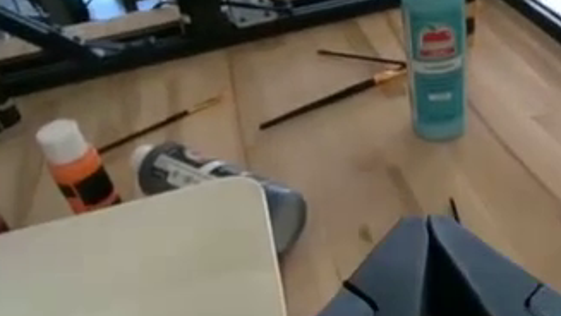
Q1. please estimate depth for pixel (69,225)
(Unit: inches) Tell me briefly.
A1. By my estimate, pixel (69,225) is 14.3 inches from the camera.

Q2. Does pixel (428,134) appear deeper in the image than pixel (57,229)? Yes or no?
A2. Yes

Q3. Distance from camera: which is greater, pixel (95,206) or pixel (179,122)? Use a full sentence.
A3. Measured from the camera, the farther of pixel (95,206) and pixel (179,122) is pixel (179,122).

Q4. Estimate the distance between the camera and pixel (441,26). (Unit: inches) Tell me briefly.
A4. The scene depth at pixel (441,26) is 16.0 inches.

